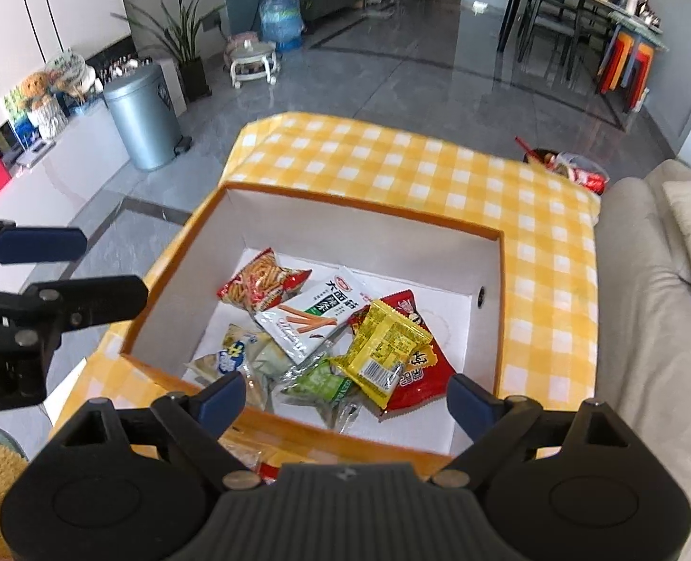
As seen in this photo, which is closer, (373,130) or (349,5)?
(373,130)

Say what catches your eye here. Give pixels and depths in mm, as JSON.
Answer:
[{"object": "white packet", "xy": [305, 319], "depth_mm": 347}, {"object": "silver pedal bin", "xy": [143, 115], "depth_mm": 1064}, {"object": "yellow checked tablecloth", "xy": [447, 173], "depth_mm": 535}, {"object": "grey sofa", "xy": [647, 305], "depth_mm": 446}, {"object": "green packet", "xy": [319, 386], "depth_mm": 303}, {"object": "yellow packet", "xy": [381, 352], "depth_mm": 320}]

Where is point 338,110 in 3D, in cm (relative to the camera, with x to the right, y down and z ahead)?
(-3.2, -75.9, 146.4)

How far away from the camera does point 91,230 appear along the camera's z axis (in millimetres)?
1078

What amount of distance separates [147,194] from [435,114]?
125.1cm

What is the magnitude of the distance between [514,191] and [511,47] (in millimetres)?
2663

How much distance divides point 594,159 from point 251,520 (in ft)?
6.128

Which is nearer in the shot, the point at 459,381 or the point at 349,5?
the point at 459,381

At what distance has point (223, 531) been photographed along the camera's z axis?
4.0cm

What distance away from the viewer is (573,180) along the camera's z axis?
722 millimetres

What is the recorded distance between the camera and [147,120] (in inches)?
42.81

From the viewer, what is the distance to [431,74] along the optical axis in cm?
173.2

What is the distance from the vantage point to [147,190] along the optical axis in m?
1.176

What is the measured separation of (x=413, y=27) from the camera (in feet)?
7.717

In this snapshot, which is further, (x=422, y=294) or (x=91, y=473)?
(x=422, y=294)

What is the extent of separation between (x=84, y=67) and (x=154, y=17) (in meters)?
0.519

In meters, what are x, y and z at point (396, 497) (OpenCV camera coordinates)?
(0.008, 0.035, 0.050)

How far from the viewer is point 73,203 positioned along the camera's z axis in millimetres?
1107
